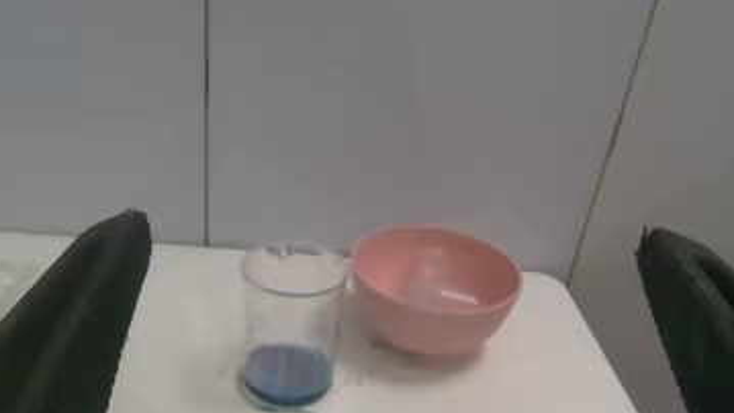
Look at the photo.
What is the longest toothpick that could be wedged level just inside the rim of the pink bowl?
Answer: 15 cm
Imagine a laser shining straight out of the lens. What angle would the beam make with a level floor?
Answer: 24°
